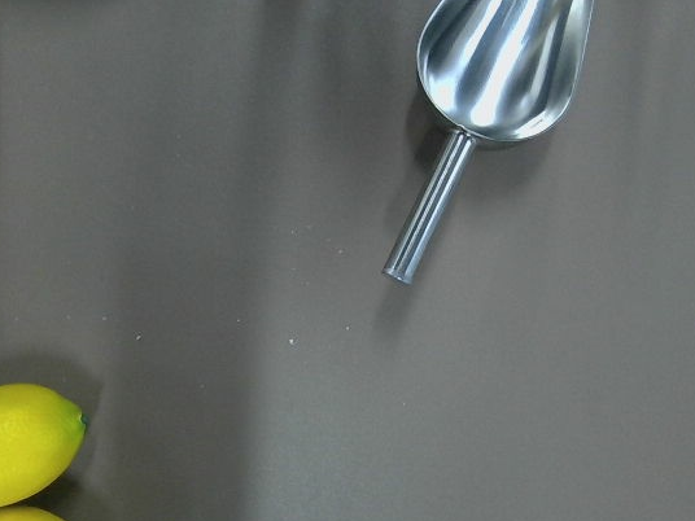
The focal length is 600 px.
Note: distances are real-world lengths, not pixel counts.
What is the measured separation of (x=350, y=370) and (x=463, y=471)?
0.101 metres

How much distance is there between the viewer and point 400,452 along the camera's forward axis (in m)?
0.394

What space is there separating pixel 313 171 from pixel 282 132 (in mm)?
32

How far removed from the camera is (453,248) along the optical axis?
39.5cm

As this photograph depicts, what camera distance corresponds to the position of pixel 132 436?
39.1 centimetres

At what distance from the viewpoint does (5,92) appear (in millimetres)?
389

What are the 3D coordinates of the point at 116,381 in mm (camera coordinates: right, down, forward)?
(-149, 78, 391)

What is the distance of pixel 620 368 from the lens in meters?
0.397

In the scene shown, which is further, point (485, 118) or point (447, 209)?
point (447, 209)

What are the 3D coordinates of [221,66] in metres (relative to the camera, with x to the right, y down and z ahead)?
(-0.082, -0.126, 0.392)

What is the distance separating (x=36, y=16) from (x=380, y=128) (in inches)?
9.12

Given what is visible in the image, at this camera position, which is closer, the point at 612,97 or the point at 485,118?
the point at 485,118

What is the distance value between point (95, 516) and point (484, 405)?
0.264 meters

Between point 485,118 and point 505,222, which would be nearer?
point 485,118

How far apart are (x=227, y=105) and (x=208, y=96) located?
14mm

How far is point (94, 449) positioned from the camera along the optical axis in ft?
1.281

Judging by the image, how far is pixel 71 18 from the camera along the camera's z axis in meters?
0.391

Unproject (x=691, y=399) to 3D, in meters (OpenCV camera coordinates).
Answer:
(0.233, 0.094, 0.398)

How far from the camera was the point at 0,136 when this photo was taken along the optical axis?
1.277 ft

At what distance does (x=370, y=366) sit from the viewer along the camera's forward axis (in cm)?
39.4

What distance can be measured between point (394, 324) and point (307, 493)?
0.408ft
